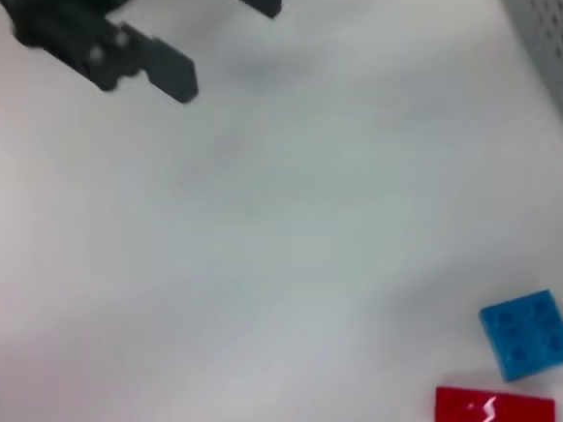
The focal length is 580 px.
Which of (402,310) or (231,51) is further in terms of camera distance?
(231,51)

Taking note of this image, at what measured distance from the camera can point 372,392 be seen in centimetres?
27.2

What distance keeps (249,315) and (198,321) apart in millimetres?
27

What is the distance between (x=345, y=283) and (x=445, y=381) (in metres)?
0.064

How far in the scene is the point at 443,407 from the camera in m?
0.256

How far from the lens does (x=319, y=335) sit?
11.29 inches

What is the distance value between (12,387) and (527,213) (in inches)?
10.79

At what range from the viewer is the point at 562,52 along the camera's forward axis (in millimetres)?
259

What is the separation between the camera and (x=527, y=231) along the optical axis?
0.949ft

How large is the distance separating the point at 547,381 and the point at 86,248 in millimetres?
241

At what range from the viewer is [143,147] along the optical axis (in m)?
0.348

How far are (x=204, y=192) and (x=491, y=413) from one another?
7.13 inches

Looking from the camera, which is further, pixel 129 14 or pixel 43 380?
pixel 129 14

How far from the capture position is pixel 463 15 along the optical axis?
1.123 feet

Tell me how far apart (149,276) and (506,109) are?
8.28 inches

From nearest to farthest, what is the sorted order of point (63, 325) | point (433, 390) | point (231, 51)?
point (433, 390), point (63, 325), point (231, 51)

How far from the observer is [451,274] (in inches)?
11.31

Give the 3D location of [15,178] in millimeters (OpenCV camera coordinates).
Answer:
(-160, -20, 357)

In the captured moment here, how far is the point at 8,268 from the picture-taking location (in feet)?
1.089

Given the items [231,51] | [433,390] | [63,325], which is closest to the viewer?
[433,390]

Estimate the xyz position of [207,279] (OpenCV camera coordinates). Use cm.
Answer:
(-3.9, 3.6, 30.8)

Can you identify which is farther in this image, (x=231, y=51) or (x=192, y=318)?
(x=231, y=51)

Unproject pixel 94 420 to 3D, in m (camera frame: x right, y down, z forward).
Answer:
(-0.091, 0.102, 0.289)
